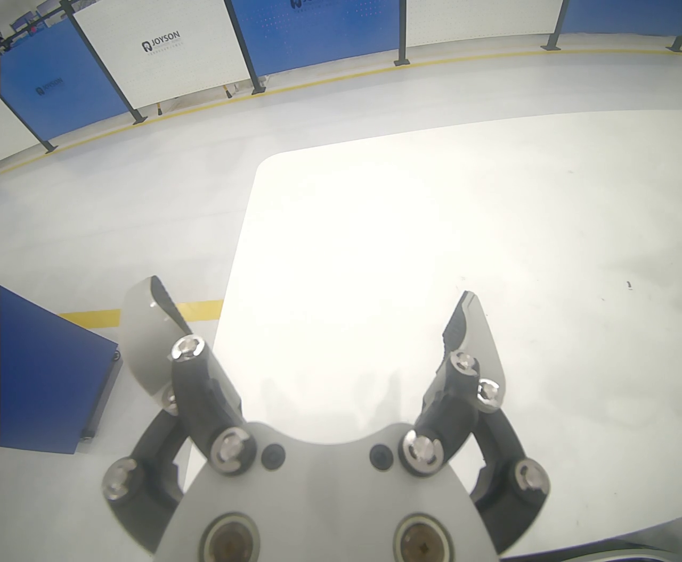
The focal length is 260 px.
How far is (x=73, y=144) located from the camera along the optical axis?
296.5 cm

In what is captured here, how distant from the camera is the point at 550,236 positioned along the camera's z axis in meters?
0.31

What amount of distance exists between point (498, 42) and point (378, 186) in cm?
330.0

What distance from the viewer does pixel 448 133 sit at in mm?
478

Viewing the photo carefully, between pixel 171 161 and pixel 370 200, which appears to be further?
pixel 171 161

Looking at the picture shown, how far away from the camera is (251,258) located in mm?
371

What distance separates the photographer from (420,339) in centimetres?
26.8

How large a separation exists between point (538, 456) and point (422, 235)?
0.851ft

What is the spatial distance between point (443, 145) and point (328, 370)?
0.45 m

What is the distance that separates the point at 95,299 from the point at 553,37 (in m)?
4.31

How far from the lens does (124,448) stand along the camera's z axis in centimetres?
95.6

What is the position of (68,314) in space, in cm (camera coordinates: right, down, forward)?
(-151.5, 19.8, 137.8)

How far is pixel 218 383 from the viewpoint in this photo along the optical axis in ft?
0.27

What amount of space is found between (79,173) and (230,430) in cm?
364.6

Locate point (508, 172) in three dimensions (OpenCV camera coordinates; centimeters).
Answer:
(27.9, -17.0, 39.0)

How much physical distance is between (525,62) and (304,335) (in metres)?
3.32

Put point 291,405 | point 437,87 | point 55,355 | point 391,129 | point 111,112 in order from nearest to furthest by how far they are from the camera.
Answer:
point 291,405 < point 55,355 < point 391,129 < point 437,87 < point 111,112

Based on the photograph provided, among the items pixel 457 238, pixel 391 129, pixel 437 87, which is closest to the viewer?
pixel 457 238

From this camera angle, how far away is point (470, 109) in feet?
5.98

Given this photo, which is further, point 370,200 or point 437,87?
point 437,87

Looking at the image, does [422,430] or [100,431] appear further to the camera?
[100,431]

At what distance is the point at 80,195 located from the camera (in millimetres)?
2146

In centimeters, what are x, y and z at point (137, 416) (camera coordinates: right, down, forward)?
(-81.2, 57.2, 102.0)
